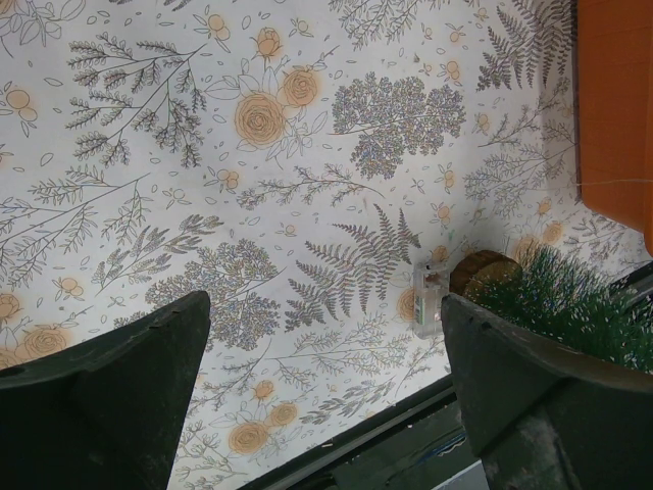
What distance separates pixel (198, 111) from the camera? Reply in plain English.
The camera is 0.293 m from pixel (198, 111).
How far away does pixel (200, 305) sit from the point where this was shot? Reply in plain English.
It's roughly 0.138 m from the lens.
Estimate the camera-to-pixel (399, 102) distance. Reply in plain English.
About 0.344 m from the camera.
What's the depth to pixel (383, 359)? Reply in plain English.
It's 0.425 m away.
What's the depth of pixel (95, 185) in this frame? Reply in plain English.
0.284 m, roughly.
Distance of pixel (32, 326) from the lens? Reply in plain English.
Looks like 0.298 m.
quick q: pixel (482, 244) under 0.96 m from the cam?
Yes
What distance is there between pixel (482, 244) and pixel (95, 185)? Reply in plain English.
Close to 0.363 m.
